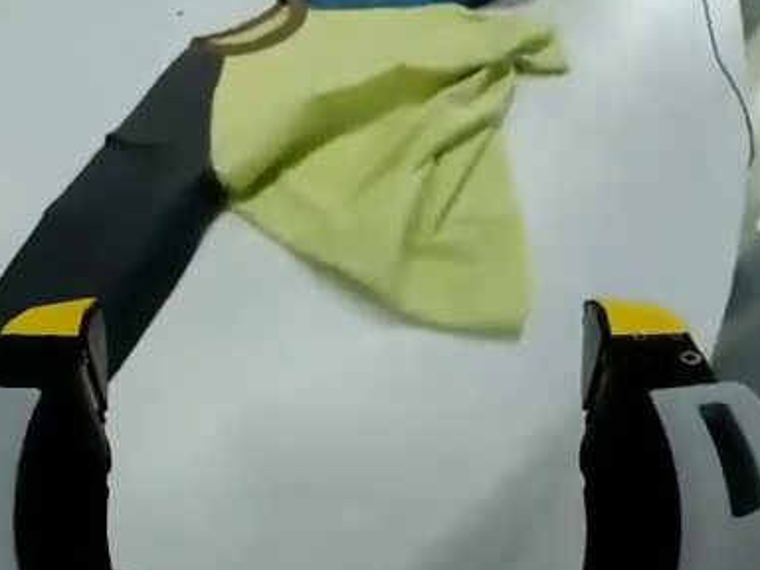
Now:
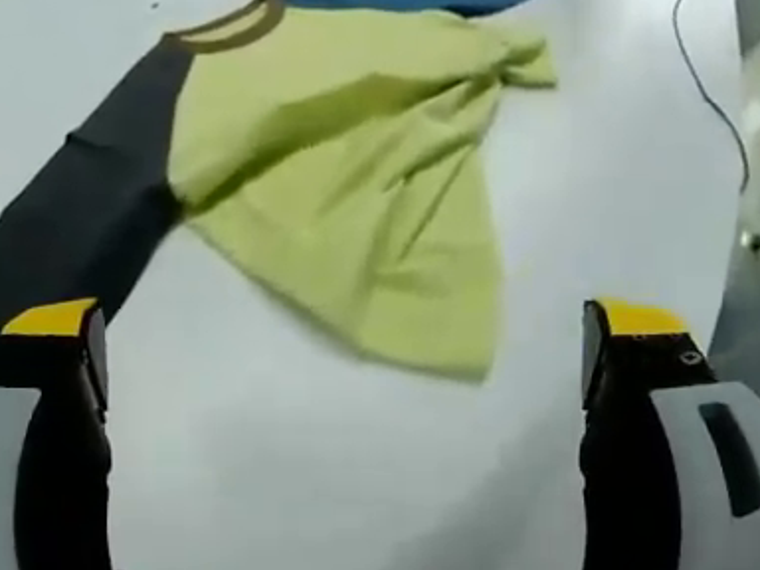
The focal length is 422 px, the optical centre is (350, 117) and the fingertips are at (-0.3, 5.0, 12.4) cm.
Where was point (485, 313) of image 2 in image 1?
[515, 278]
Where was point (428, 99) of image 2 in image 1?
[450, 87]
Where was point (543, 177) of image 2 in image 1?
[560, 154]
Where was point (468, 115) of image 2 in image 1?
[487, 101]
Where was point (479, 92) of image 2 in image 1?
[497, 79]
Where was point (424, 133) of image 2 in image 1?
[448, 118]
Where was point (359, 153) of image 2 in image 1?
[389, 138]
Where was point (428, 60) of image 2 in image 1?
[447, 51]
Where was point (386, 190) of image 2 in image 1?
[418, 170]
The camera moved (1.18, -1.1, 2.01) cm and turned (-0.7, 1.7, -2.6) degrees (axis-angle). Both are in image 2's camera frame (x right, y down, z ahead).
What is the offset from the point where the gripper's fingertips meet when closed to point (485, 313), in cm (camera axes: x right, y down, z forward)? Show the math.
In image 1: (515, 278)
Lens distortion: too large to triangulate
Depth by eye ≈ 19.6 cm
Right of the camera ≈ 7.1 cm
Down from the camera ≈ 10.3 cm
From the fingertips = (right, down, depth) - fingertips = (7.1, 10.3, 19.6) - (-0.3, 5.0, 12.4) = (7.4, 5.3, 7.2) cm
Between the fingers? no
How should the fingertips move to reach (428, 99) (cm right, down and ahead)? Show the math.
In image 1: (450, 87)
Lens distortion: too large to triangulate
Depth by eye ≈ 30.6 cm
Right of the camera = (x - centre x) · depth / focal length = (428 - 350) · 30.6 / 422 = 5.7 cm
Down from the camera = (y - centre y) · depth / focal length = (99 - 117) · 30.6 / 422 = -1.3 cm
From the fingertips = (right, down, depth) - fingertips = (5.7, -1.3, 30.6) - (-0.3, 5.0, 12.4) = (6.0, -6.3, 18.2) cm
Between the fingers? no
